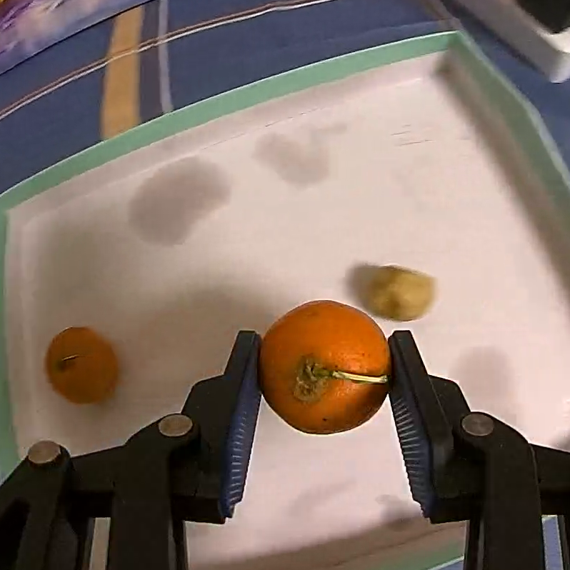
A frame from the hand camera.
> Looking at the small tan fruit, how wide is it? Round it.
3cm
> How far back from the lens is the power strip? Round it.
24cm
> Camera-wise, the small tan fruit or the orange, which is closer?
the orange
